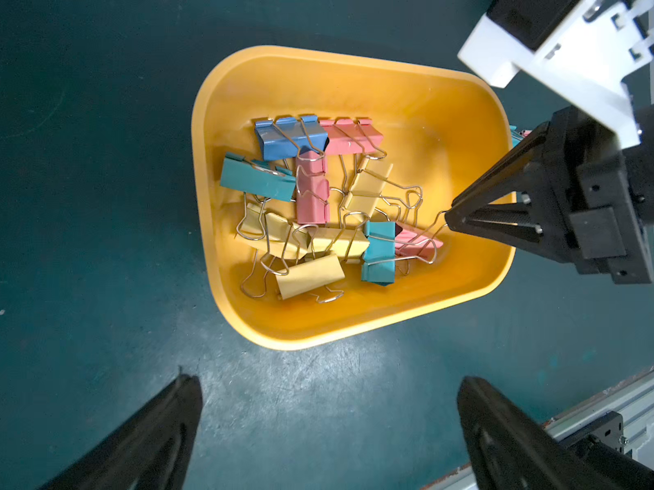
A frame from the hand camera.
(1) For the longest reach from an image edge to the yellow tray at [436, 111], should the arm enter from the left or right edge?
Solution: left
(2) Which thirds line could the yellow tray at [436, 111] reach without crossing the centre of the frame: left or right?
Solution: right
